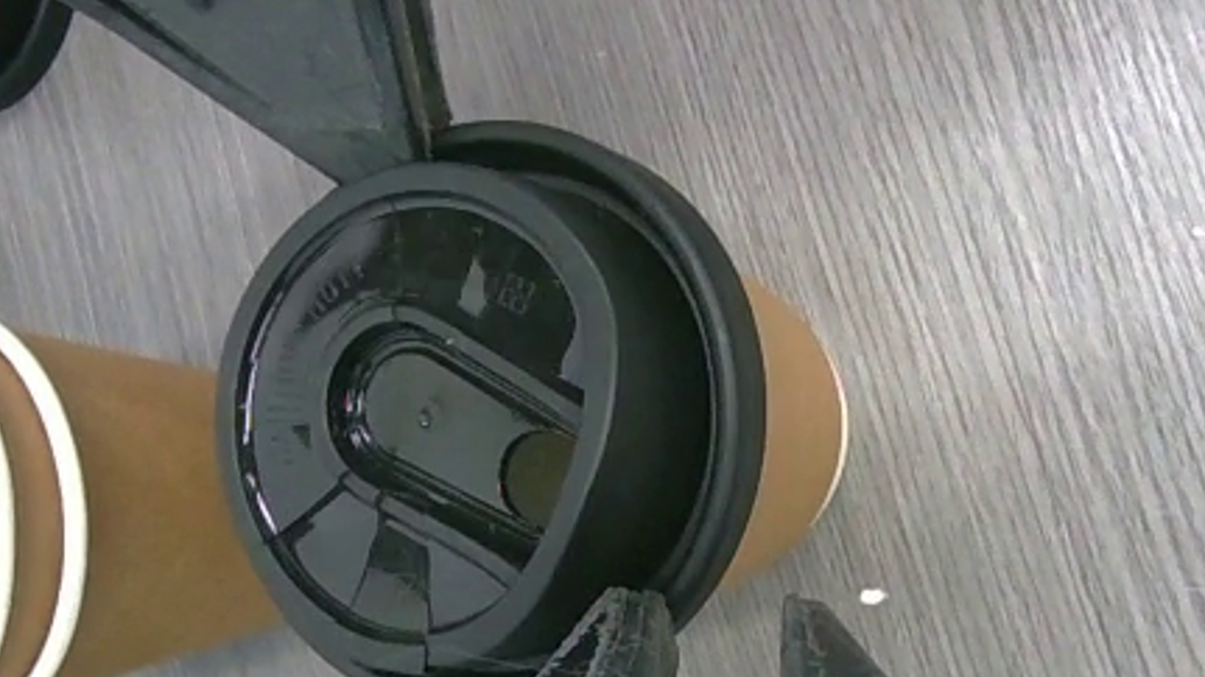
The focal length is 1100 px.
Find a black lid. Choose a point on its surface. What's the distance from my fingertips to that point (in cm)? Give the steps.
Where the fingertips would meet: pixel (719, 619), depth ≈ 14.9 cm
Black lid: pixel (476, 437), depth ≈ 15.1 cm
Ahead = object depth - fingertip depth = 15.1 - 14.9 = 0.2 cm
Right of the fingertips ≈ -3.3 cm
Down from the fingertips ≈ -2.5 cm
Distance = sqrt(ahead^2 + right^2 + down^2) = sqrt(0.2^2 + (-3.3)^2 + (-2.5)^2) = 4.1 cm
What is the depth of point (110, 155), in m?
0.324
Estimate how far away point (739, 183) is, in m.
0.245
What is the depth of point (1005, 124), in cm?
22.2
